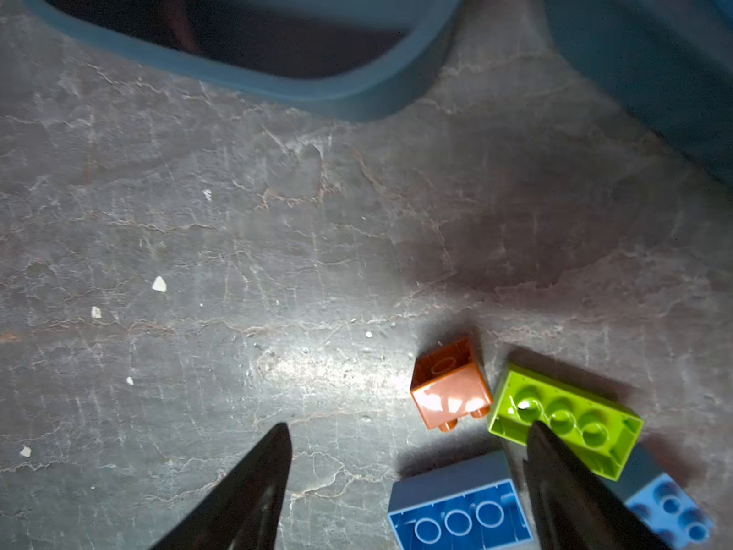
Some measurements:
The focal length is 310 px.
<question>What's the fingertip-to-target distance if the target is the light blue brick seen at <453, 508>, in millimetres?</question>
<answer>Looks like 85 millimetres.</answer>
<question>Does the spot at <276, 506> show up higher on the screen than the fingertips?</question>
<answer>No.</answer>
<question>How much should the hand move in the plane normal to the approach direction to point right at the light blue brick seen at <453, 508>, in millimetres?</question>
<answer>It's 25 millimetres right and 78 millimetres down in the gripper's frame.</answer>
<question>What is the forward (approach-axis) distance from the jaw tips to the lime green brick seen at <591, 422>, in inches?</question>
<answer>1.4 inches.</answer>
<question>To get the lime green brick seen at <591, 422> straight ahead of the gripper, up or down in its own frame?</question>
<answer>It's down.</answer>
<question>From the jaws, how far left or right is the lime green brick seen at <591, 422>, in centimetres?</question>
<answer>That's 9.0 centimetres right.</answer>
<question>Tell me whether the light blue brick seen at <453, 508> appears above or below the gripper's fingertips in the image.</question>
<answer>The light blue brick seen at <453, 508> appears below the gripper's fingertips in the image.</answer>
